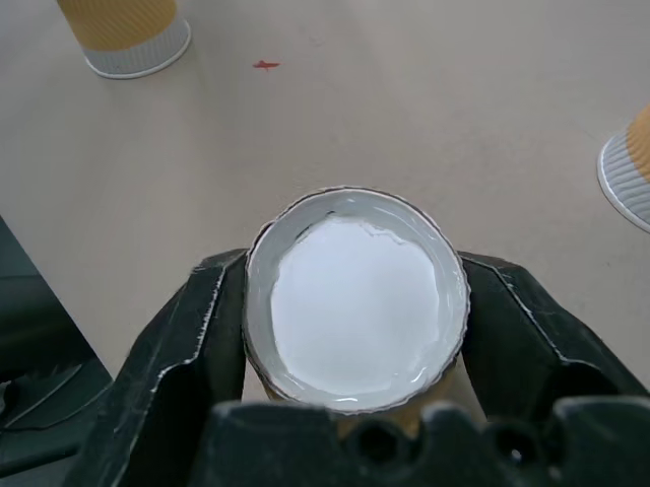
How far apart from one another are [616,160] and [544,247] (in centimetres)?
6.4

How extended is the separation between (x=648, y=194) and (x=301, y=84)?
7.31 inches

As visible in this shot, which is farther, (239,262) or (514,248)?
(514,248)

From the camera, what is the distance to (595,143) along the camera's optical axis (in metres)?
0.206

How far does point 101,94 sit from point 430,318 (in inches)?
10.03

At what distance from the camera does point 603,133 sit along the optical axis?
209mm

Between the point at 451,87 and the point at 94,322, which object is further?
the point at 451,87

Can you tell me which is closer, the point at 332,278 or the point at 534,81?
the point at 332,278

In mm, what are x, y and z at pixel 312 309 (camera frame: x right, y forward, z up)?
(-2, 88, -15)

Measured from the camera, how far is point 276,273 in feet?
0.305

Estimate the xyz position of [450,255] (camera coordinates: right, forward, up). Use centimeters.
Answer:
(2.8, 8.8, -0.3)

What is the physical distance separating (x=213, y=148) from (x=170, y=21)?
0.095 metres

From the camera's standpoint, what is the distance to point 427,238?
3.62 inches

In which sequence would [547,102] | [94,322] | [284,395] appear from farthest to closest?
[547,102]
[94,322]
[284,395]

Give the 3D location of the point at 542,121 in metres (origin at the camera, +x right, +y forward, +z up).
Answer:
(0.121, 0.215, 0.066)

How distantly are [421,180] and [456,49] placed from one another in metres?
0.111

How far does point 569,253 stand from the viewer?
0.174m

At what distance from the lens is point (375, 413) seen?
0.244 ft

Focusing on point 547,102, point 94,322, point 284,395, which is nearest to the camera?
point 284,395

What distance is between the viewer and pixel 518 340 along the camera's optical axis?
0.230 ft

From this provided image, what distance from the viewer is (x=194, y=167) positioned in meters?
0.212

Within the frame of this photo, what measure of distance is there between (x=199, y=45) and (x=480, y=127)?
0.191 m

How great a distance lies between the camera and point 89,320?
0.566 ft
